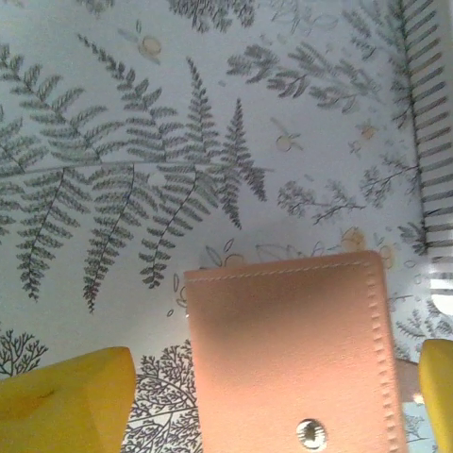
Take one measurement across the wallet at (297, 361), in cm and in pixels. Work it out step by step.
Actual size ~ 5.8 cm
Opposite edges: (196, 372), (392, 351)
Size in pixels = sqrt((392 - 196)**2 + (372 - 351)**2) = 197 px
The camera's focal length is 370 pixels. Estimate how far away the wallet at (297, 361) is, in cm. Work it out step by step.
Distance = focal length * actual size / size in pixels = 370 * 5.8 / 197 = 10.9 cm
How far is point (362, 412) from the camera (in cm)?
10.0
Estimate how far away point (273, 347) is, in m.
0.105
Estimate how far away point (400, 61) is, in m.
0.248
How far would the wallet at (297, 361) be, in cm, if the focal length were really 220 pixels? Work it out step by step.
Distance = focal length * actual size / size in pixels = 220 * 5.8 / 197 = 6.5 cm
